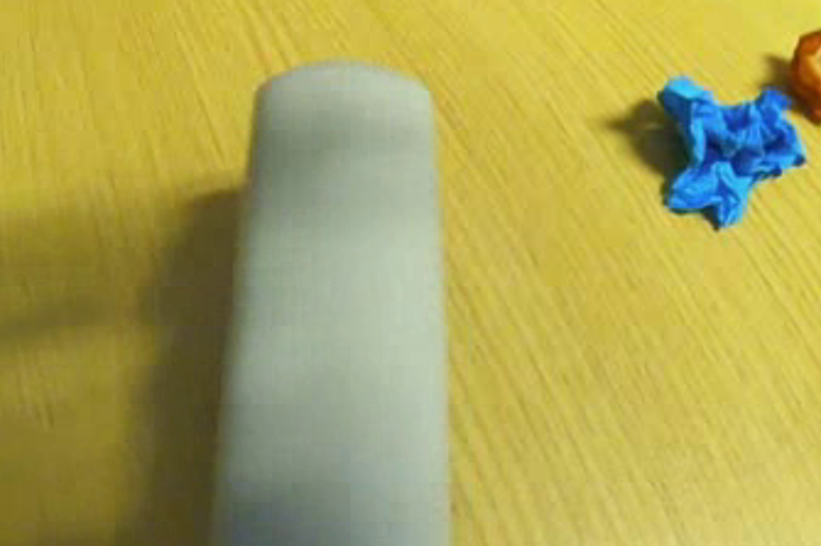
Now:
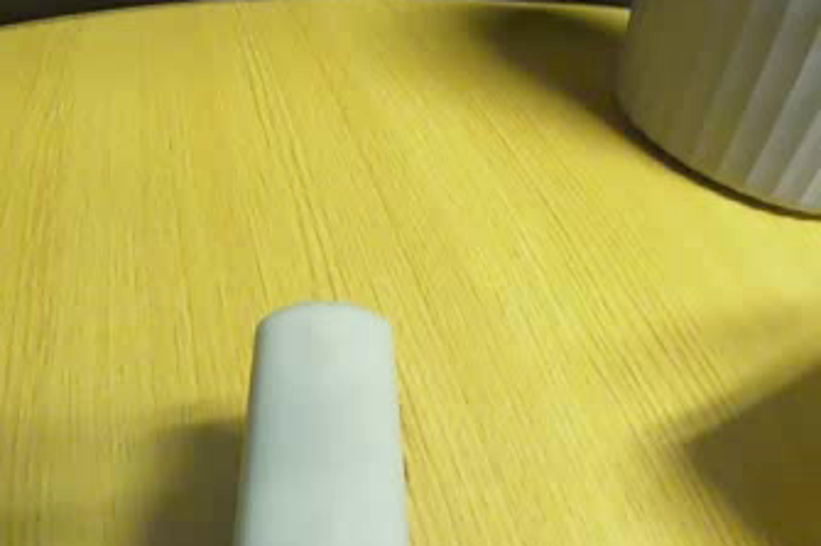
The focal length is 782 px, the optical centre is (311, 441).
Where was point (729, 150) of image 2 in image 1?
out of view
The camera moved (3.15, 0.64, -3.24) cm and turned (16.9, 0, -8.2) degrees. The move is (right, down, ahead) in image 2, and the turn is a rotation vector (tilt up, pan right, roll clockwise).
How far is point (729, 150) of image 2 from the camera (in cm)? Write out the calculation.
Same point in image 1: out of view, so can't triangulate
Depth ≈ 31.9 cm
